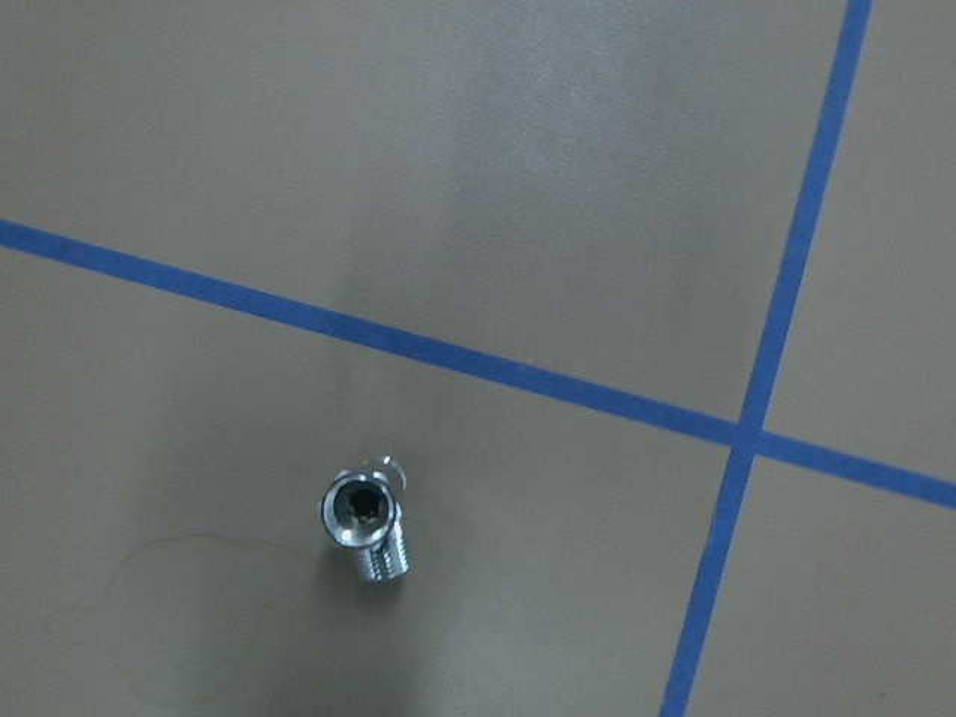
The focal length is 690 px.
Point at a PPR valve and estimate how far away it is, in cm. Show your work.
Pixel: (360, 508)
Edges: (324, 522), (403, 518)
Span in the image = sqrt((403 - 324)**2 + (522 - 518)**2) = 79 px
True span ~ 2.5 cm
Depth = focal length * true span / span in the image = 690 * 2.5 / 79 = 21.8 cm
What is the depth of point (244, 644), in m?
0.275
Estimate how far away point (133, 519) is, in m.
0.275
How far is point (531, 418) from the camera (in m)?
0.280
